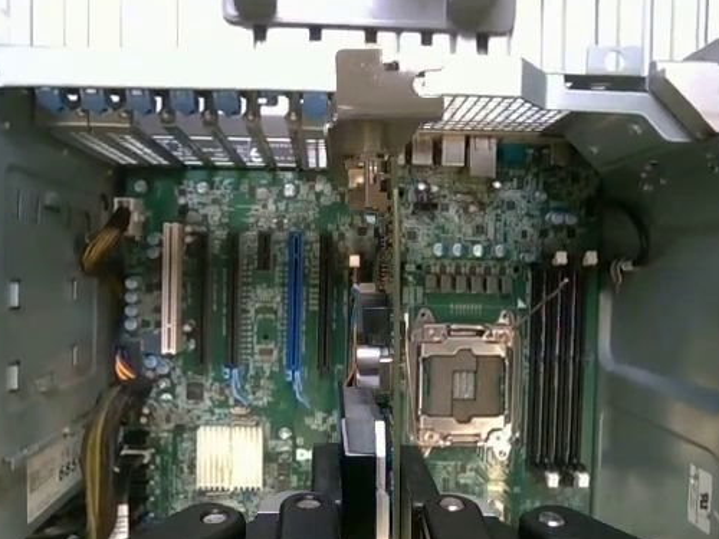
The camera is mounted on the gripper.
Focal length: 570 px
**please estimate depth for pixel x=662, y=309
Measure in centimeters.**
32 centimeters

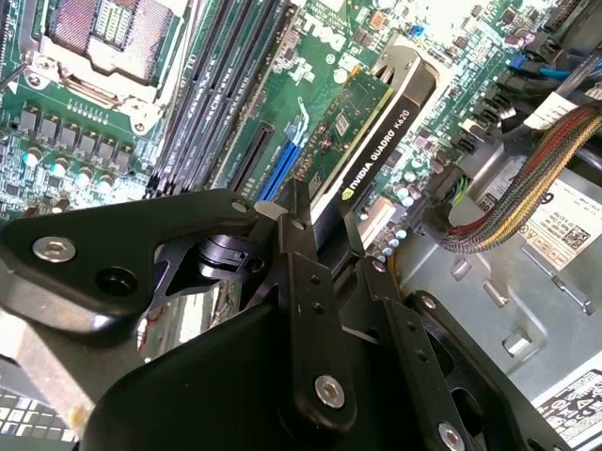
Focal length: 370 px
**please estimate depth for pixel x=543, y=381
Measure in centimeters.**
18 centimeters

